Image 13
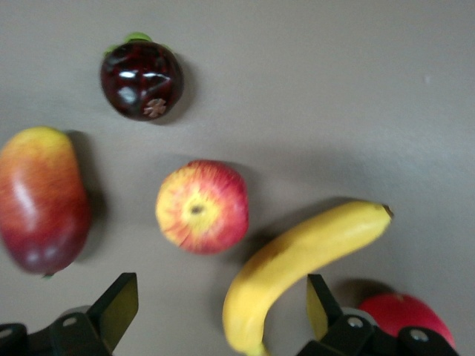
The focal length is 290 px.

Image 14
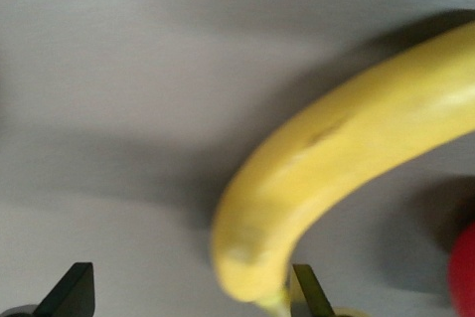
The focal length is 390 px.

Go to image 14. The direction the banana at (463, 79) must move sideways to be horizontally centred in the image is left.
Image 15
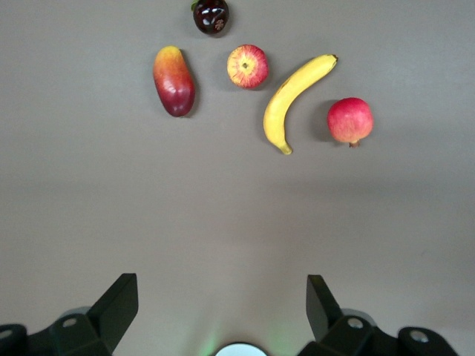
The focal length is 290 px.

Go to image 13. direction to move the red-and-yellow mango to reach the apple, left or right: right
